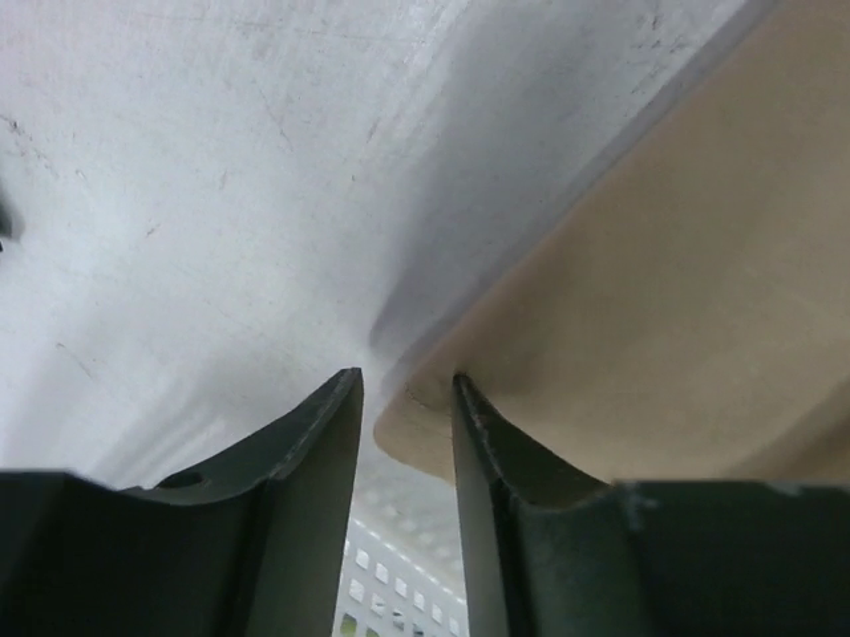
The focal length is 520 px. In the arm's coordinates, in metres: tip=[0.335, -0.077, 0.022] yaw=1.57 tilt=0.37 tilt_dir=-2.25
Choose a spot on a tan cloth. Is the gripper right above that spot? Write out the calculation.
Tan cloth: at (668, 341)
Where the gripper would land: (416, 361)
Offset right in the picture ≈ 0.065 m
Offset up in the picture ≈ 0.024 m
Picture right, in the arm's axes = (cos(yaw), sin(yaw)) = (cos(1.57), sin(1.57)) = (0.001, 1.000)
Picture up, in the arm's axes = (-sin(yaw), cos(yaw)) = (-1.000, 0.001)
Move = offset right × picture right + offset up × picture up = 0.065 × (0.001, 1.000) + 0.024 × (-1.000, 0.001) = (-0.024, 0.065) m
New position = tip + move = (0.335, -0.077) + (-0.024, 0.065) = (0.311, -0.012) m
Distance to move = √((-0.024)² + 0.065²) = 0.069 m
Lined up (within 0.02 m)? 0.069 ≥ 0.02, so no
